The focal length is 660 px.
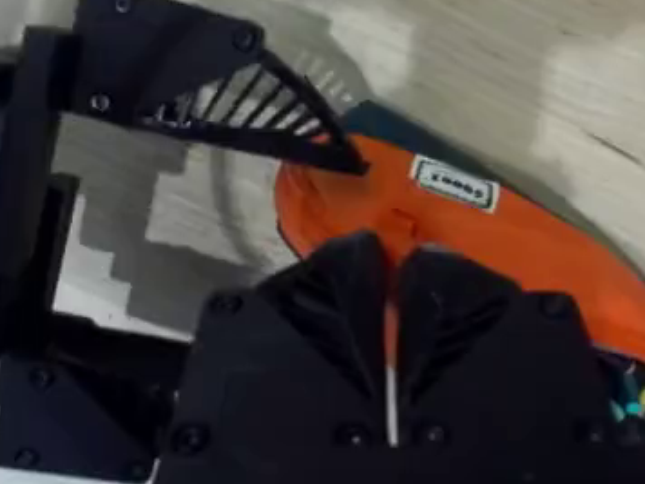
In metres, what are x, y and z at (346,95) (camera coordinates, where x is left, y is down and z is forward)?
(-0.011, -0.067, 0.300)

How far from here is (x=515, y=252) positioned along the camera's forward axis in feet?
0.741

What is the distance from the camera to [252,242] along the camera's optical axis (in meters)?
0.326

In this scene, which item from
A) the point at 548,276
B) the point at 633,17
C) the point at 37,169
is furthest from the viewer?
the point at 633,17

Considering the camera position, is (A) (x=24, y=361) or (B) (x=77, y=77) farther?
(A) (x=24, y=361)

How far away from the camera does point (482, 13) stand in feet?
0.925

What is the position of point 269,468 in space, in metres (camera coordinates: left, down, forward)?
(0.009, 0.039, 0.118)

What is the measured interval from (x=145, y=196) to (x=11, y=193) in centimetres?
13.4

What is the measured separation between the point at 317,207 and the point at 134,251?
135 millimetres

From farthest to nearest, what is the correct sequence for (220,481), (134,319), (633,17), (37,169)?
(134,319)
(633,17)
(37,169)
(220,481)

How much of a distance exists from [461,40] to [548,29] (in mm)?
39

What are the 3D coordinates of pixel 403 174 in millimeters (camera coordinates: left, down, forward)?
(-29, -24, 234)

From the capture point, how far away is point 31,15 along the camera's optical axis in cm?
30.6

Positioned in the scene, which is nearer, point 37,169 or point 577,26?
point 37,169

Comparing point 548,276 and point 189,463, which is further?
point 548,276

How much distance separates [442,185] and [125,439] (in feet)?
0.456

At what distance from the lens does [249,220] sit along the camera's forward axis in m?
0.323

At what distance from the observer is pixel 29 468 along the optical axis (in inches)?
9.21

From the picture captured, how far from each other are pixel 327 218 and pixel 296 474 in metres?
0.123

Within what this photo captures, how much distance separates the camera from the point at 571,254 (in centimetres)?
22.6

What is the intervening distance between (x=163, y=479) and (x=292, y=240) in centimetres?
14.4

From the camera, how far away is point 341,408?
131 mm

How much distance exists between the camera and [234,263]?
0.330 meters
